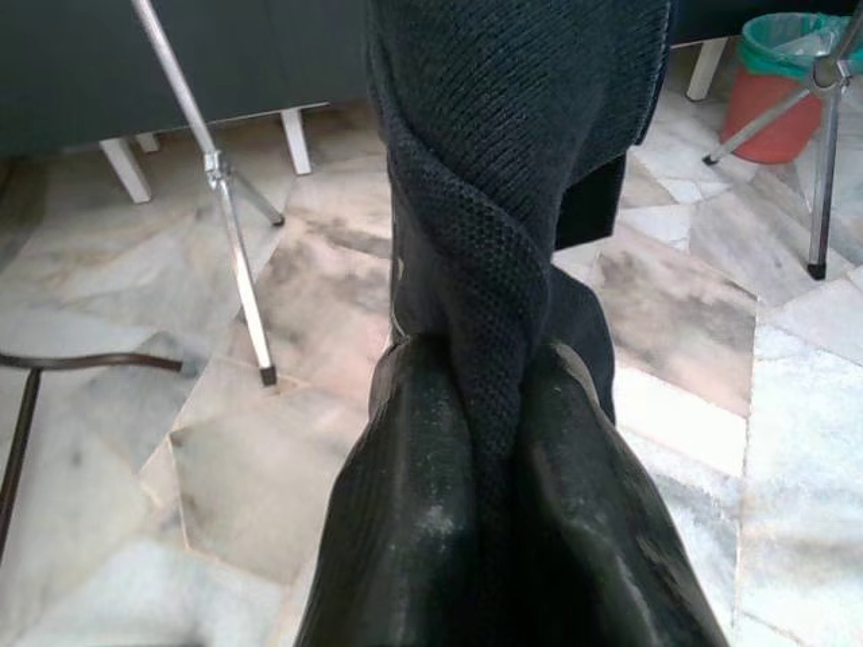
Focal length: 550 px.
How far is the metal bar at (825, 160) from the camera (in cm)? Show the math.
Real size ≈ 32.6 cm
Edge pixels: (815, 279), (832, 92)
Size in the image = sqrt((832 - 815)^2 + (279 - 92)^2) = 188 px
Depth = focal length * real size / size in the image = 550 * 32.6 / 188 = 95.4 cm
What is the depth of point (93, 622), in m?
0.674
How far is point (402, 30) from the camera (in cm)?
6.5
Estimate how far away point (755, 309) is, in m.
0.972
